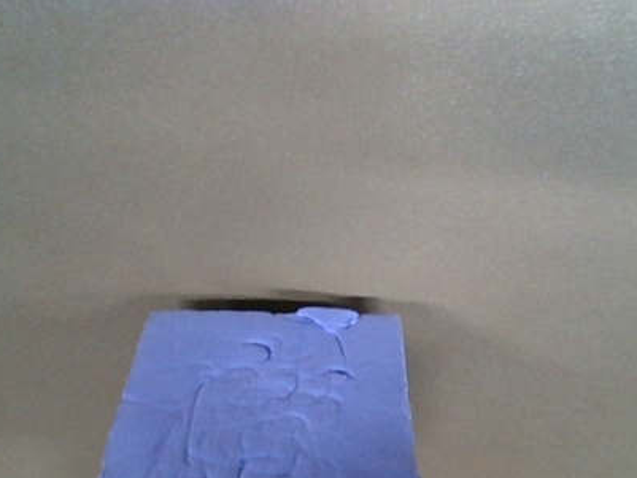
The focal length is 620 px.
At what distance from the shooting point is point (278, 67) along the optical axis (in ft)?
0.46

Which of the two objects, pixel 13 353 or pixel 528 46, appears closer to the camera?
pixel 528 46

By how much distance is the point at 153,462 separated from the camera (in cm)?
11.7

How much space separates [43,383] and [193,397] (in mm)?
70

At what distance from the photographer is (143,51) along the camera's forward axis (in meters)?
0.14

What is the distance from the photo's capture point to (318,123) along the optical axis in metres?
0.14

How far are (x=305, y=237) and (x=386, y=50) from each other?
0.05m

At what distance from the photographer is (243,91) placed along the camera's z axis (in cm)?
14.2

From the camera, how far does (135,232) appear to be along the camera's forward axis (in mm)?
156

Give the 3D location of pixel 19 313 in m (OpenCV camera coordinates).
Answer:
(-0.082, 0.020, 0.167)

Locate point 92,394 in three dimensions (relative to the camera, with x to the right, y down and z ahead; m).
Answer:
(-0.066, 0.045, 0.177)

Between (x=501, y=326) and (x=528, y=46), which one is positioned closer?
(x=528, y=46)

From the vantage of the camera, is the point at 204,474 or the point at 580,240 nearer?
the point at 204,474

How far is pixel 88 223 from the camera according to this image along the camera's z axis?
155mm

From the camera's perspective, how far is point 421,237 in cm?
15.5

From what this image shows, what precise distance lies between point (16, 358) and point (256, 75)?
0.11 metres

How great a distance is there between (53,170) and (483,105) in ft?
0.34
